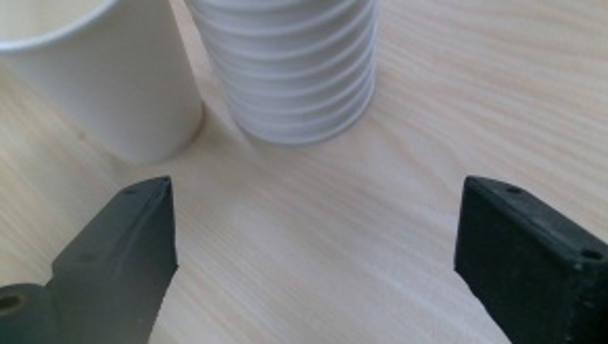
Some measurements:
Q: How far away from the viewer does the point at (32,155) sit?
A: 10.6 in.
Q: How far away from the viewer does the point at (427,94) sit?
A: 10.1 in.
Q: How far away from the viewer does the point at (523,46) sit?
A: 10.5 in.
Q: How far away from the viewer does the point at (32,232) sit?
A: 9.5 in.
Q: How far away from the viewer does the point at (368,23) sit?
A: 8.1 in.
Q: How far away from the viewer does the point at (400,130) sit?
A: 9.8 in.
